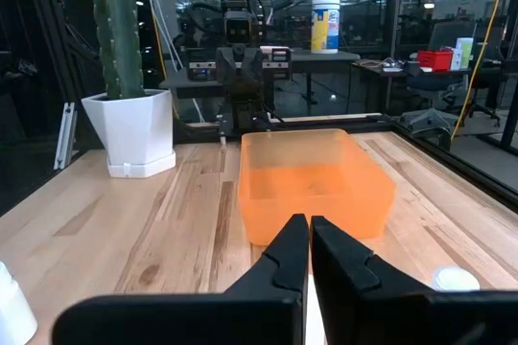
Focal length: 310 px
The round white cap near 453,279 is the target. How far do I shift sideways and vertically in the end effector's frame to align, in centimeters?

12.0cm to the right, then 10.2cm down

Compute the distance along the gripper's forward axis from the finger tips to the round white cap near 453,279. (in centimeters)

approximately 9.6cm

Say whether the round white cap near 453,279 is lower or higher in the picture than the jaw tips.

lower

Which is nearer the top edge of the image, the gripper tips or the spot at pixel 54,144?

the spot at pixel 54,144

